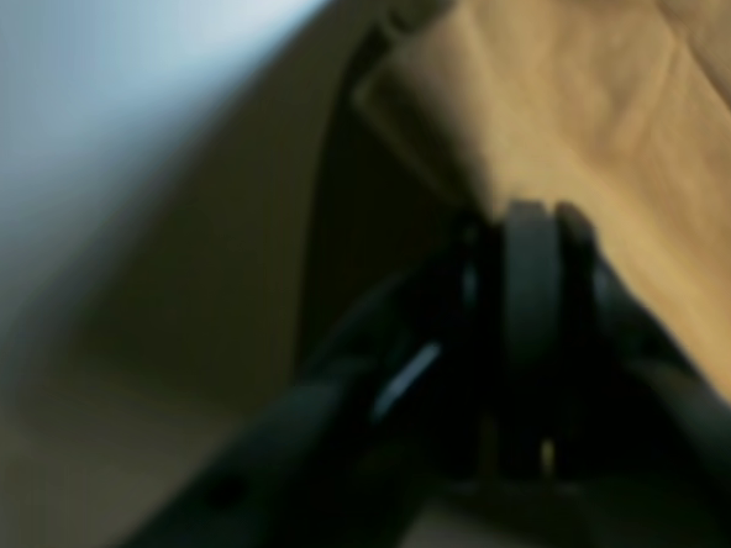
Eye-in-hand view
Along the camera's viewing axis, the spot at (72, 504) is 6.8 inches out.
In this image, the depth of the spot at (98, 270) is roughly 6.9 inches.
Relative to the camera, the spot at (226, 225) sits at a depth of 7.3 inches.
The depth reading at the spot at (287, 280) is 7.2 inches.
